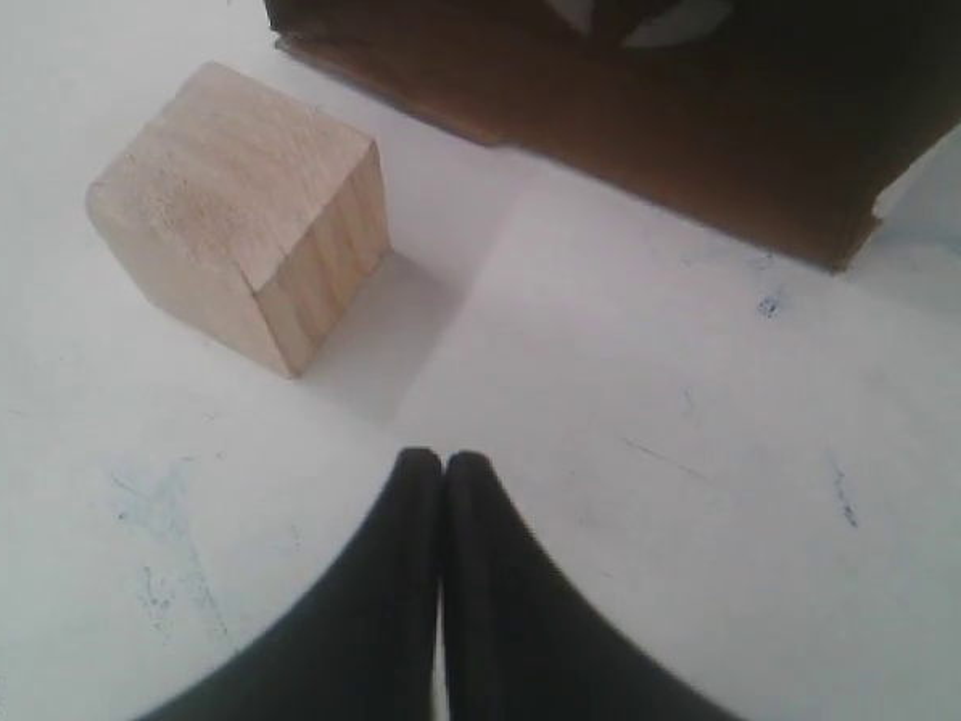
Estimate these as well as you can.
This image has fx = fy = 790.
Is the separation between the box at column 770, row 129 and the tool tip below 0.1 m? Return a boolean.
False
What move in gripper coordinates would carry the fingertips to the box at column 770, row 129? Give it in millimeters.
128 mm right / 27 mm up / 208 mm forward
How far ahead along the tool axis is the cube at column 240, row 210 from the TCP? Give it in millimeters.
114 mm
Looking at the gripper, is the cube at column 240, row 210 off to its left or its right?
Left
